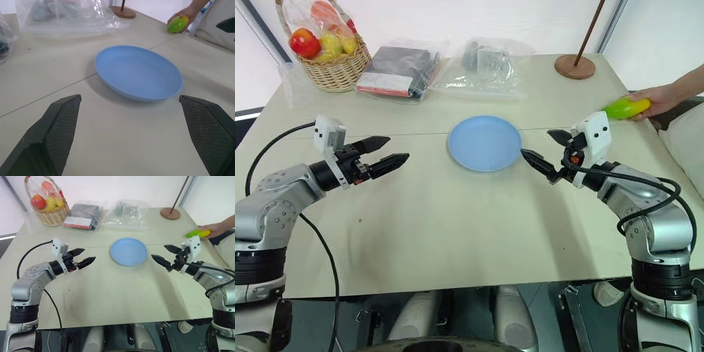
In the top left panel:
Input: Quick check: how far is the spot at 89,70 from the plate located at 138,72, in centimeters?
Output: 11.1 centimeters
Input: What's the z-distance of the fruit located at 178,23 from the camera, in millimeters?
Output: 594 millimeters
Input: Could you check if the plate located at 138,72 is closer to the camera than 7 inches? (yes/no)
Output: no
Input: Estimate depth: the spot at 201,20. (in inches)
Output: 24.1 inches
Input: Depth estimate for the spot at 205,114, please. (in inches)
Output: 2.9 inches
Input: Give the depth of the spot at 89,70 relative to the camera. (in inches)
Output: 12.2 inches
